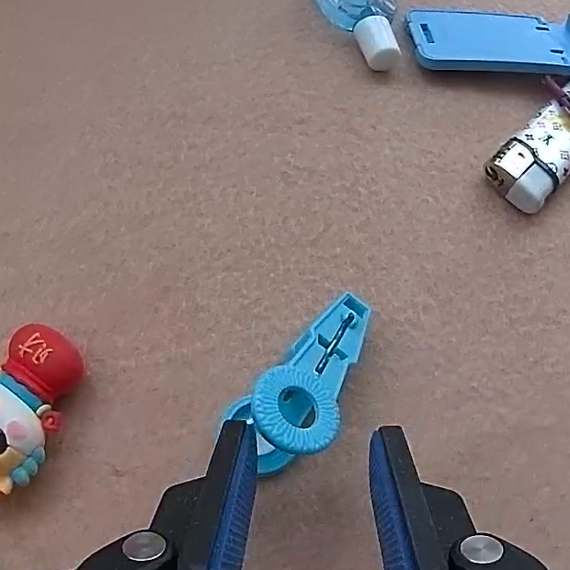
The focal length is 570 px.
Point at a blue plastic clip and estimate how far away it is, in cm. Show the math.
Position in the image: (291, 407)
Edge pixels: (283, 360), (339, 416)
Size in pixels = √((339 − 283)² + (416 − 360)²) = 79 px
Actual size ≈ 1.7 cm
Distance from the camera = focal length × actual size ÷ size in pixels = 570 × 1.7 ÷ 79 = 12.3 cm
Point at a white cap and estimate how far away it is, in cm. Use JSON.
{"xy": [373, 33], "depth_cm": 18.4}
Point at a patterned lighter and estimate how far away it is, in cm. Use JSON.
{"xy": [531, 162], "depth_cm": 17.2}
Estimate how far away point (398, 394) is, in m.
0.150
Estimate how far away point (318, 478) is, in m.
0.140
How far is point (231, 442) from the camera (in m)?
0.108
